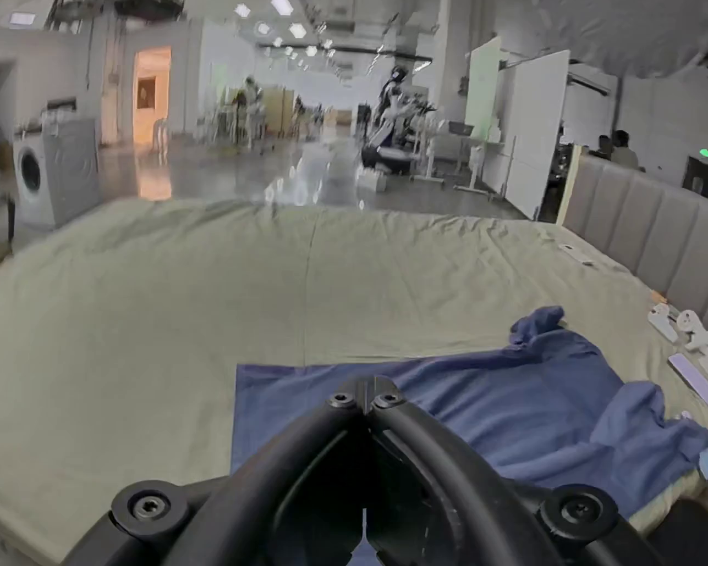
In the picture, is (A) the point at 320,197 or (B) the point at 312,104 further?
(B) the point at 312,104

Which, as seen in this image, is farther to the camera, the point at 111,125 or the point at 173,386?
the point at 111,125

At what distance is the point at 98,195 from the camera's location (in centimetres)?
206.6

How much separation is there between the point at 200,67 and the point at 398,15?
4.777 meters

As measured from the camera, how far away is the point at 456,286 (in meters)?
0.703

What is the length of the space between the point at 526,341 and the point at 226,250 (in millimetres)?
700

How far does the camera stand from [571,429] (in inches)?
13.99

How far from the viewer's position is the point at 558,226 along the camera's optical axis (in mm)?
1213

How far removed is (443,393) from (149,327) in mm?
484

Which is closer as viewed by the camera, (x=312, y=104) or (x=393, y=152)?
(x=393, y=152)

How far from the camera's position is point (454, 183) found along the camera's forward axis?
4.121 m

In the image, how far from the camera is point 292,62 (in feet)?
19.617

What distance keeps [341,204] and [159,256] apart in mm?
2295

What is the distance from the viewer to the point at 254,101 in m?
5.431

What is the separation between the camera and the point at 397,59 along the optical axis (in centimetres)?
598.7

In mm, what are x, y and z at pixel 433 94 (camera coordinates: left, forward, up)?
(-1558, 5248, 3685)

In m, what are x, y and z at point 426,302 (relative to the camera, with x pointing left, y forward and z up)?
(-0.148, 0.636, -0.042)

